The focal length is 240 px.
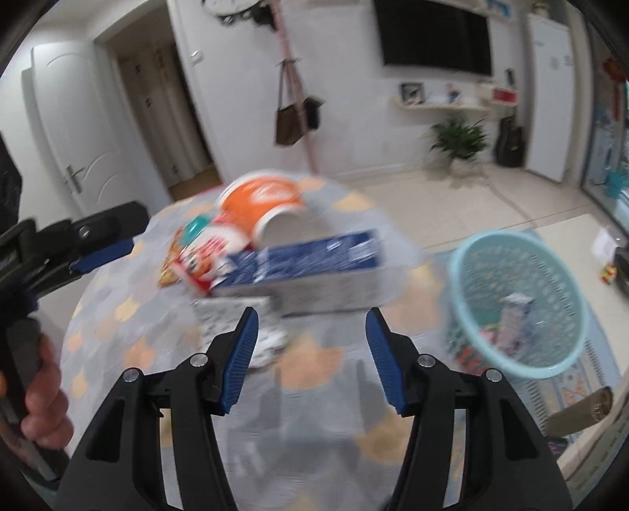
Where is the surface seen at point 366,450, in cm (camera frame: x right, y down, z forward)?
(3.5, 13.0, 12.0)

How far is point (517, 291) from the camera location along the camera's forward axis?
0.34 metres

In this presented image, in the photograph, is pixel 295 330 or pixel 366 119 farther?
pixel 366 119

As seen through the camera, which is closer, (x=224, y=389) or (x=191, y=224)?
(x=224, y=389)

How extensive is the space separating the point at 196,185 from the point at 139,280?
2.75m

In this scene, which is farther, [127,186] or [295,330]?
[127,186]

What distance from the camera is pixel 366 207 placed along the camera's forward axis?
29.8 cm

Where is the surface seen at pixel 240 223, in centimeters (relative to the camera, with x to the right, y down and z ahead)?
(-6.6, -2.9, 21.0)

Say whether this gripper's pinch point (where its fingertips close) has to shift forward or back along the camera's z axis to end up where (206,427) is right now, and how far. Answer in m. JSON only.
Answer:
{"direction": "back", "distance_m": 0.082}

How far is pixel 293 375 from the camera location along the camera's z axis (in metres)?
0.17

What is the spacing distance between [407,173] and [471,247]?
5.606ft

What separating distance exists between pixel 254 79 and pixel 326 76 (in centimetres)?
49.0

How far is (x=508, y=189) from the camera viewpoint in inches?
57.05

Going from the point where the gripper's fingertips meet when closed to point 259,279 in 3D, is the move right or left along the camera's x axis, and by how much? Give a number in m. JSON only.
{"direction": "left", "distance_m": 0.042}

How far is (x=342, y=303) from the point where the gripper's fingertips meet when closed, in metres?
0.07

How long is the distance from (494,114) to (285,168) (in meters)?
1.97

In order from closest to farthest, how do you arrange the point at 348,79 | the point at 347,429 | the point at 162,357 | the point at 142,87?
the point at 347,429
the point at 162,357
the point at 348,79
the point at 142,87

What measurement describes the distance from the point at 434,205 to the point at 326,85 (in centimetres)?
109.8

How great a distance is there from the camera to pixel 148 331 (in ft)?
0.74

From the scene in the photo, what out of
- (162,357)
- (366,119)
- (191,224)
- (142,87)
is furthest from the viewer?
(142,87)

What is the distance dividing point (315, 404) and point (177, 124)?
3.33 metres

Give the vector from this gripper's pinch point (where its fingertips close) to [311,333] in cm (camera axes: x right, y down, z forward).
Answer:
(-0.4, 2.8, 6.5)

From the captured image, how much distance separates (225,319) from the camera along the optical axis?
183 mm

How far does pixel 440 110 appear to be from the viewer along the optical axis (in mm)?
1483

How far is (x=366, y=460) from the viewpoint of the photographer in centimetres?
11.5

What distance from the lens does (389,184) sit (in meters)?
1.72

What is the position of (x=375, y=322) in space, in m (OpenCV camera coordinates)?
(0.028, 0.031, 0.106)
